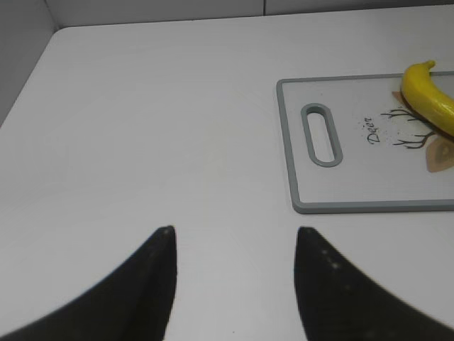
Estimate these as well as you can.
gripper has to go right for the banana? True or false?

True

if the hand moves 60 centimeters straight ahead, does it still fall short of the banana
True or false?

False

